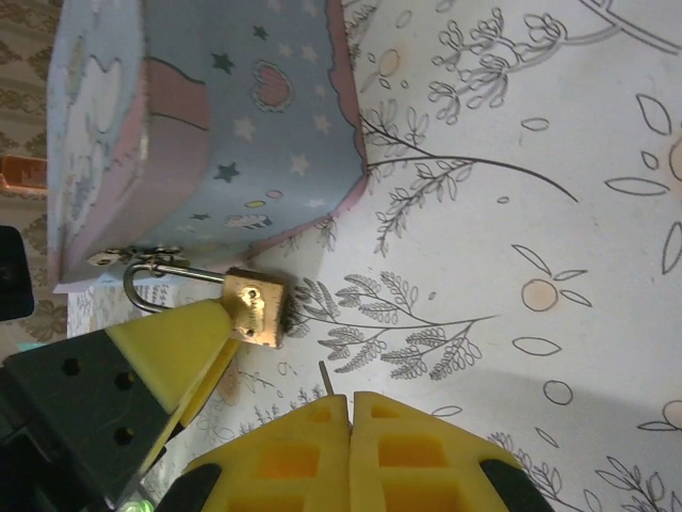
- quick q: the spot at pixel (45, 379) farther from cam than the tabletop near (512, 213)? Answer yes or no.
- Yes.
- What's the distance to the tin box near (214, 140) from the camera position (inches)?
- 4.2 in from the camera.
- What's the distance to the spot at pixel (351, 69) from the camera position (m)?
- About 0.151 m from the camera.
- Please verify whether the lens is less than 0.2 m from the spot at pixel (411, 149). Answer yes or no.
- Yes.
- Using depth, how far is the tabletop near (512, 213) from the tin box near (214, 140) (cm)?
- It's about 7.8 cm.
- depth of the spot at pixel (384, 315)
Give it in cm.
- Estimated at 13.8 cm.
